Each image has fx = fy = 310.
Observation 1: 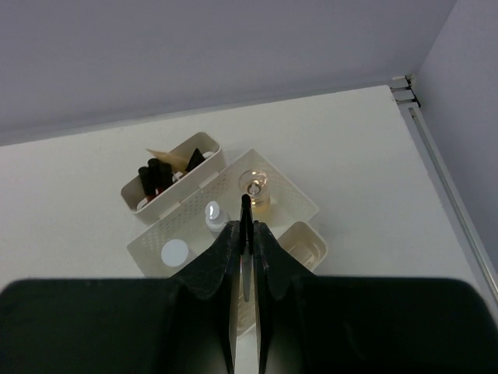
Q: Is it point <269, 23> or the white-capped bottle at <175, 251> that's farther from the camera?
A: Point <269, 23>
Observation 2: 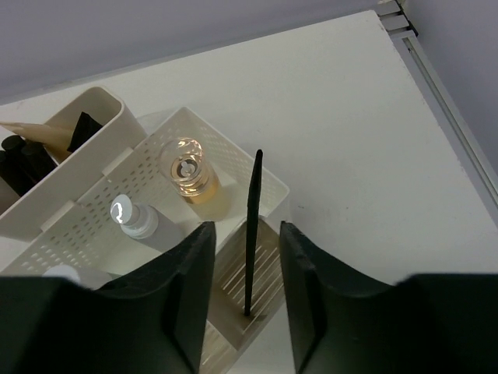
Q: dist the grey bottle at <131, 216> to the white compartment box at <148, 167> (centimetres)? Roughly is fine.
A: 7 centimetres
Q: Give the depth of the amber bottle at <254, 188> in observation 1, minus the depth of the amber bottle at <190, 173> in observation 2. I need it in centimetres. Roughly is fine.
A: 13 centimetres
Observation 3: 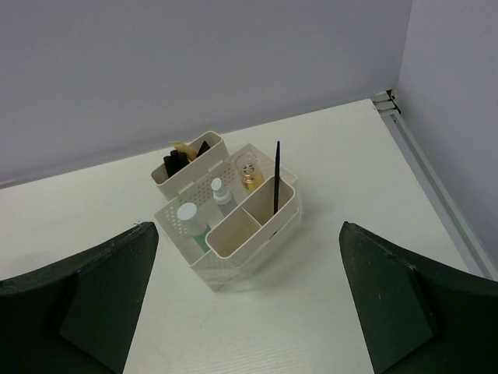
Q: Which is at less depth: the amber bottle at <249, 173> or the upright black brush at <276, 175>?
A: The upright black brush
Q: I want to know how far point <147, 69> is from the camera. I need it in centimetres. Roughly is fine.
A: 59 centimetres
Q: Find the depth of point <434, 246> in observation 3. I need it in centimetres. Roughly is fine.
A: 44 centimetres
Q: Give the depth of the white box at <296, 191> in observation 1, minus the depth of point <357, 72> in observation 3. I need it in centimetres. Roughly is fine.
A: -27 centimetres
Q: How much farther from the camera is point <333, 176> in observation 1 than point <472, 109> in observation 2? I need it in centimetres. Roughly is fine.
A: 11 centimetres
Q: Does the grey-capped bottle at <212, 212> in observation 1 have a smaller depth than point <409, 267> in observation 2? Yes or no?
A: No
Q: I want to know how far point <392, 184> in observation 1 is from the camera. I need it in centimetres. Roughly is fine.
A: 46 centimetres
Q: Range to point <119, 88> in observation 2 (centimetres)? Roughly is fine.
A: 40 centimetres
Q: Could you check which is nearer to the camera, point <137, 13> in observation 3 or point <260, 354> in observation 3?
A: Point <260, 354> in observation 3
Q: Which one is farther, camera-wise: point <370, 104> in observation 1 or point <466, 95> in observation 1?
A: Point <370, 104> in observation 1
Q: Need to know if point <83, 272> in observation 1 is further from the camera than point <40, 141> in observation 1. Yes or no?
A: No
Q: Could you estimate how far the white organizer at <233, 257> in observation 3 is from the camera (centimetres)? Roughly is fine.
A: 37 centimetres
